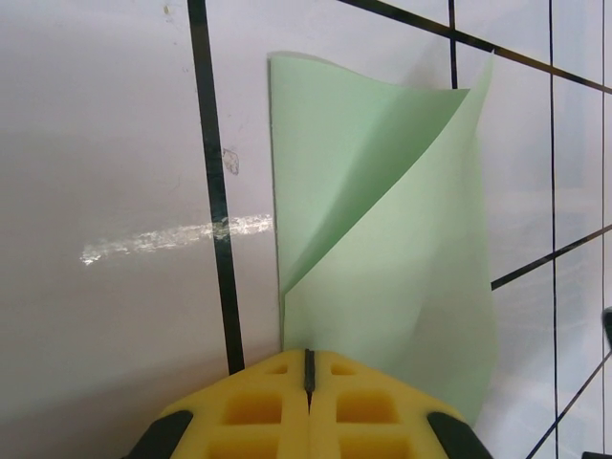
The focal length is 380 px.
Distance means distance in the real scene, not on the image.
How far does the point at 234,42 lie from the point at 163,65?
1.8 cm

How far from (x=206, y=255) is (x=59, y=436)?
0.130ft

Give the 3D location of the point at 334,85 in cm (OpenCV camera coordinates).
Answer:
(0.8, -3.9, 10.1)

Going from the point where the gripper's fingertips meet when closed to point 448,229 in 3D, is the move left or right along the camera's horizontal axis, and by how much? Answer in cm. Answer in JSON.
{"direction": "right", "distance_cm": 5.1}

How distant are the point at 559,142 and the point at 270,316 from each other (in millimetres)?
206

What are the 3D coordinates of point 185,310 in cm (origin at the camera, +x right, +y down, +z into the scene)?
(-2.4, 1.6, 7.7)

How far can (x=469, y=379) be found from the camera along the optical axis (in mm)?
152

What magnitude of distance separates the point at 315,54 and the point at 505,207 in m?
0.119

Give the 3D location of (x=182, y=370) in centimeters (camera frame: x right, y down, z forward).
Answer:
(-2.5, 2.8, 7.7)

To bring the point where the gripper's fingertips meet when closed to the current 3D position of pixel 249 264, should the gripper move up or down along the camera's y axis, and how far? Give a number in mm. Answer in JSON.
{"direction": "up", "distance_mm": 27}

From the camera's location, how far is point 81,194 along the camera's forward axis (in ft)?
0.212

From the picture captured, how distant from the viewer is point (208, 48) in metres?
0.078

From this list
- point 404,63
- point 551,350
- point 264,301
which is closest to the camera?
point 264,301

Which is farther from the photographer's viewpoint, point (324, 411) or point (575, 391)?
point (575, 391)

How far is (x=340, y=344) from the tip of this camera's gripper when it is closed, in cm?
1.3

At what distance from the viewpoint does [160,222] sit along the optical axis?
0.240ft

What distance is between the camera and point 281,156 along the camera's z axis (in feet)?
0.298

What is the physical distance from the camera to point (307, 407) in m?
0.065

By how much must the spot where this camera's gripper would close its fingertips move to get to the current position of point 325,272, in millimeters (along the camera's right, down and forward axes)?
(4, -24, 5)

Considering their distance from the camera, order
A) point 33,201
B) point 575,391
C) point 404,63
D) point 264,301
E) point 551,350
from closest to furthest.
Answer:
point 33,201
point 264,301
point 404,63
point 551,350
point 575,391

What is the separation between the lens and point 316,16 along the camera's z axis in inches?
3.79

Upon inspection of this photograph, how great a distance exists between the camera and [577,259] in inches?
9.33

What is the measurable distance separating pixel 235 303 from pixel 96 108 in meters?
0.047

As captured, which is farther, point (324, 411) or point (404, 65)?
point (404, 65)

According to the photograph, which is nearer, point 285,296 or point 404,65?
point 285,296

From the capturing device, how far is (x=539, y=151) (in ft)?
0.633

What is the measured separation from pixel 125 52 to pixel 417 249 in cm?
9.7
